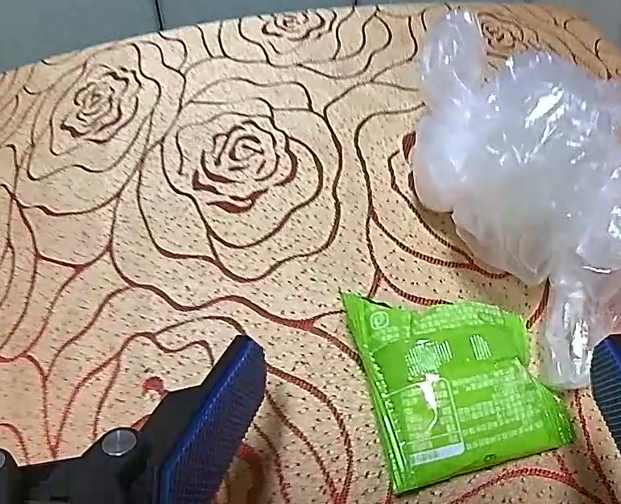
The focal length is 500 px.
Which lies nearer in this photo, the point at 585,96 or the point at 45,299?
the point at 585,96

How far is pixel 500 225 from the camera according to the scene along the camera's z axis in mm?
136

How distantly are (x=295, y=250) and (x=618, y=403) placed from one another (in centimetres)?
12.3

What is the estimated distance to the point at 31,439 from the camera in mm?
143

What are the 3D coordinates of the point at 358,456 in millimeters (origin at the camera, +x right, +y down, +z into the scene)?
(11, 58, 133)

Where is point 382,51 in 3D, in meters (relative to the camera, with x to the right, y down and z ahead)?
(0.040, -0.120, 0.279)

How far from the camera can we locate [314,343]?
0.159 m

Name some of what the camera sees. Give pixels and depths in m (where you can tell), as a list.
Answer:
- rose-patterned table (104, 196): 0.215 m
- green snack wrapper (458, 390): 0.126 m
- crumpled clear plastic bag (547, 180)

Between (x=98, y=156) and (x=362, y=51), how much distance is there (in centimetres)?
16.4

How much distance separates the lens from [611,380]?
0.309 ft

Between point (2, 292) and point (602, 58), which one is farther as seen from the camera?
point (602, 58)

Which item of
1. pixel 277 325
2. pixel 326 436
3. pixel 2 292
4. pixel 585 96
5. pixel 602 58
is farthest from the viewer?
pixel 602 58

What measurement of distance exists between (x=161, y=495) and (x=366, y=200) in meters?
0.147

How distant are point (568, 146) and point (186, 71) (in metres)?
0.237

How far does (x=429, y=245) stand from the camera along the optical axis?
0.179m

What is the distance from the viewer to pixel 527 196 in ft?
0.401

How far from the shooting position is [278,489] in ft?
0.424

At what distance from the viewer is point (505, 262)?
14.7 centimetres
